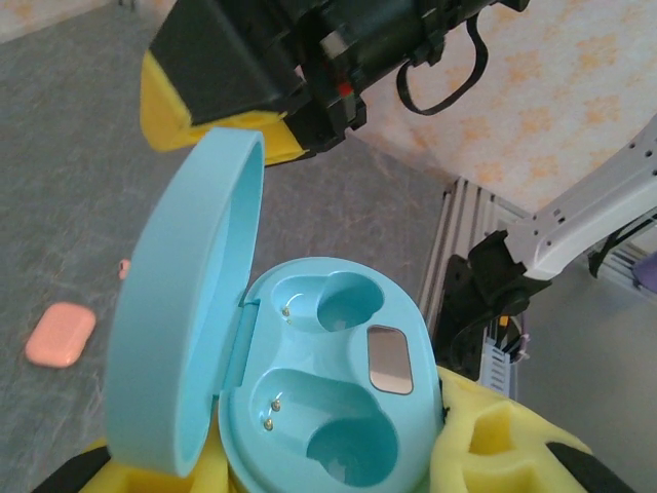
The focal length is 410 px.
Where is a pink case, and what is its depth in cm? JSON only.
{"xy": [58, 339], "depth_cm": 36.9}
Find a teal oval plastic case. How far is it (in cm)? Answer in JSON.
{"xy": [313, 359], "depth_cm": 7.5}
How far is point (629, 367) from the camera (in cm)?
63.6
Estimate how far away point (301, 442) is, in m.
0.07
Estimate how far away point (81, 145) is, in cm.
52.5
